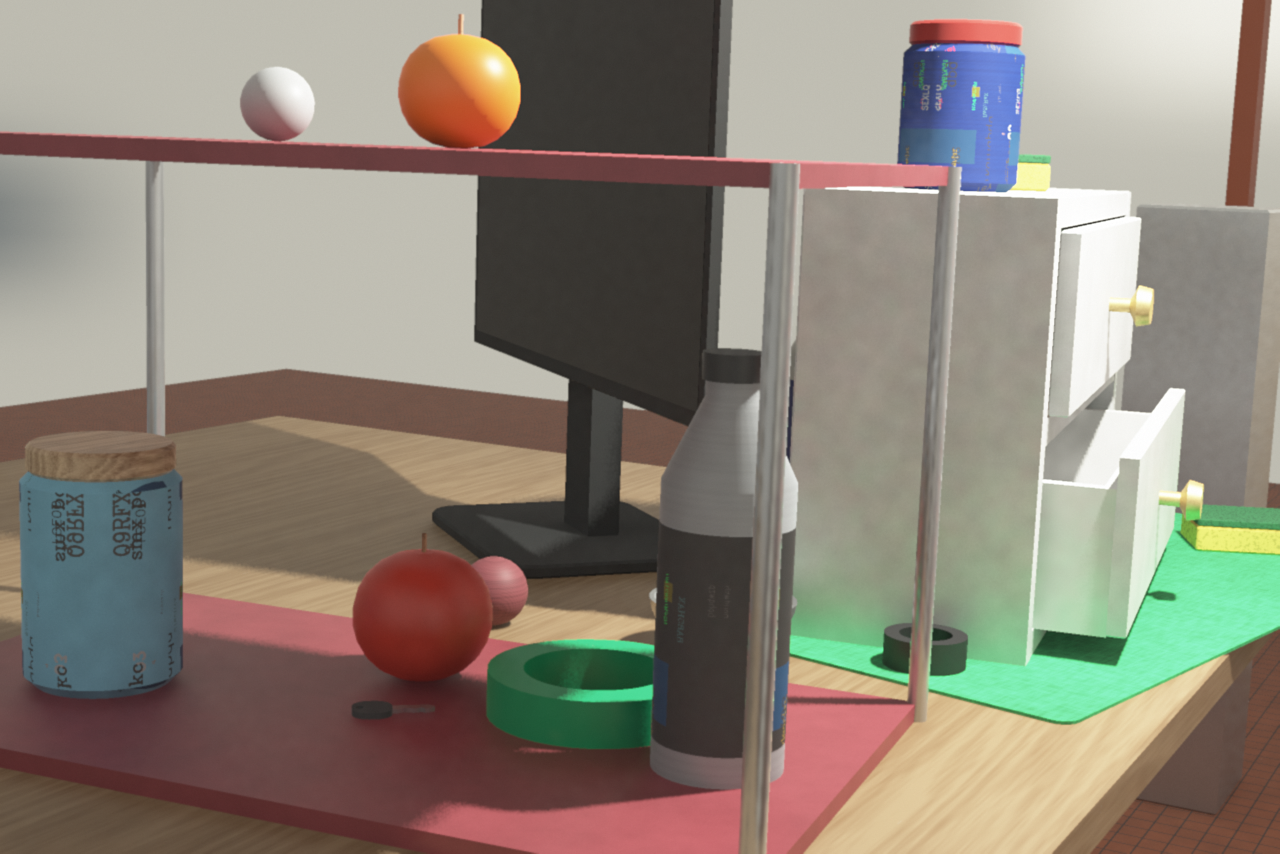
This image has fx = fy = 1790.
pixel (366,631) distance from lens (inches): 38
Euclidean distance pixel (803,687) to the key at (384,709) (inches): 9
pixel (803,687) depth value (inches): 39
